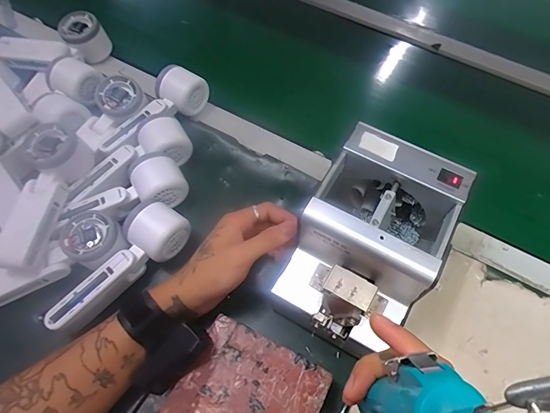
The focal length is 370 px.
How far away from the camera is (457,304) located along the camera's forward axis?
1.368 ft

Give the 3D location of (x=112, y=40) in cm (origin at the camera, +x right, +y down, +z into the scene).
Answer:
(-24.6, -25.4, 58.9)

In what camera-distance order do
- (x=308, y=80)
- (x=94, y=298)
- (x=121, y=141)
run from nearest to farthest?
(x=94, y=298)
(x=121, y=141)
(x=308, y=80)

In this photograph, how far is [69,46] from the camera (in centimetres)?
54.1

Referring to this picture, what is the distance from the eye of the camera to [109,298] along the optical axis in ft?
1.366

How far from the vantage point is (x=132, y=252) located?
418 millimetres

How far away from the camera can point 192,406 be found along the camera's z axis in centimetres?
34.8

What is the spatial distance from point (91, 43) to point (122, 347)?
1.446 feet

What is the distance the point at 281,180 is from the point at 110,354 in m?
0.274

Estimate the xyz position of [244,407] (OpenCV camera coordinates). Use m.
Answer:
(-0.027, 0.183, 0.344)

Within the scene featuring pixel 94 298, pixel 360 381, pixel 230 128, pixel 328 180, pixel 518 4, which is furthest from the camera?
pixel 518 4

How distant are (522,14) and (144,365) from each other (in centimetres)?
106.6

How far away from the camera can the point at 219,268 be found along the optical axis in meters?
0.363

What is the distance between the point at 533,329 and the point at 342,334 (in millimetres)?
234

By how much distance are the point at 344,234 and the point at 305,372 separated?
0.144 metres

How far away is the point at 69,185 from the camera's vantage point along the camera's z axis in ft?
1.483

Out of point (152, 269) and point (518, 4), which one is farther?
point (518, 4)

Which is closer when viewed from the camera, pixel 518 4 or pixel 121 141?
pixel 121 141

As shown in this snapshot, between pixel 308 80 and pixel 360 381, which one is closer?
pixel 360 381

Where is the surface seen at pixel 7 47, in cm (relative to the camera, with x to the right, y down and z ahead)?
(-34.6, -20.6, 51.1)

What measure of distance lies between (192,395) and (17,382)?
147 mm

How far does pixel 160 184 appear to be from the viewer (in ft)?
1.460

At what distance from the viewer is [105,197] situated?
0.447 metres
